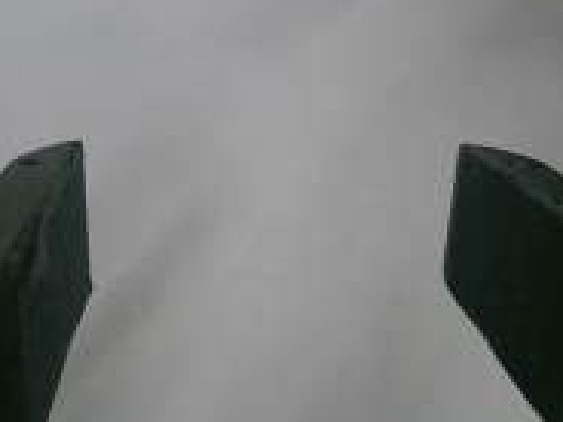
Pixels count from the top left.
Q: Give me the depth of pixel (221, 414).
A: About 6 inches
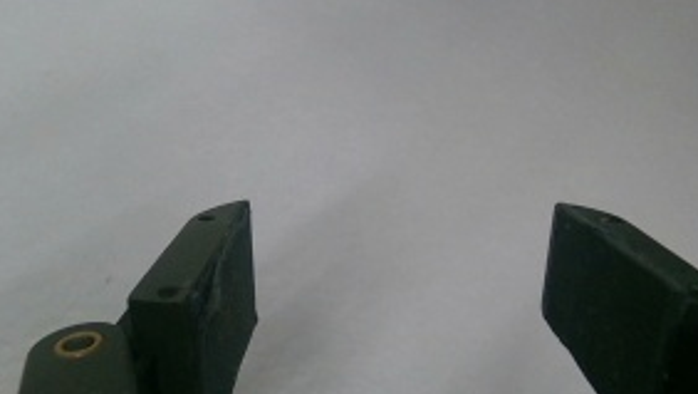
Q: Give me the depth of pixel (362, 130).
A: About 7 inches
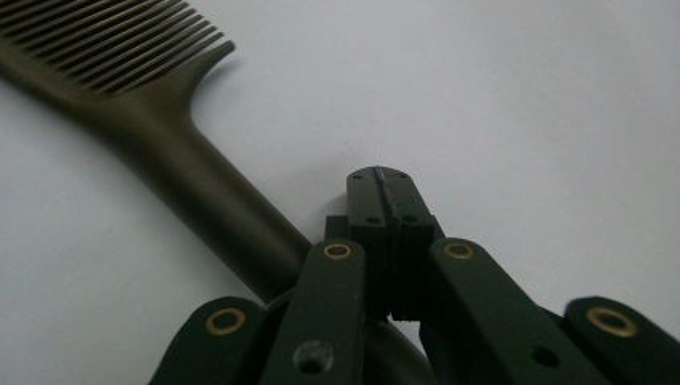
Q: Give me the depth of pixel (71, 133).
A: About 4 inches
